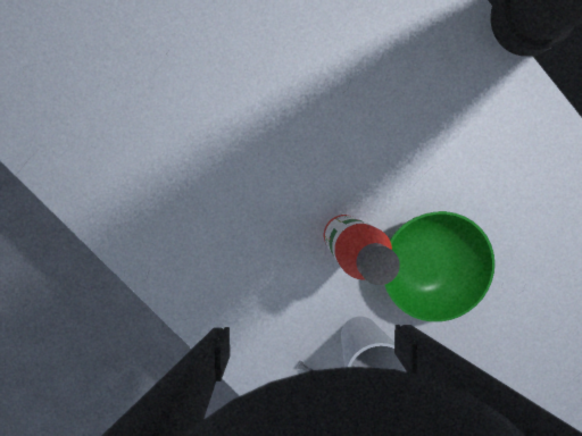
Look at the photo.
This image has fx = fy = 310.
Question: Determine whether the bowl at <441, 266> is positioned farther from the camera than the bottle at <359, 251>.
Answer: Yes.

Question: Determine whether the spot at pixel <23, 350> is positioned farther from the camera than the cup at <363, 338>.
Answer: Yes.

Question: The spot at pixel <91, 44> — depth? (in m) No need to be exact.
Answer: About 0.36 m.

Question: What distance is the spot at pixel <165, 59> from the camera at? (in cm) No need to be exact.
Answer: About 36 cm.

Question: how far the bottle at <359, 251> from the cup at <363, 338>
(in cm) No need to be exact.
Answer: About 13 cm.

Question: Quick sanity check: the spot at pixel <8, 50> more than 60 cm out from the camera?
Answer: No.

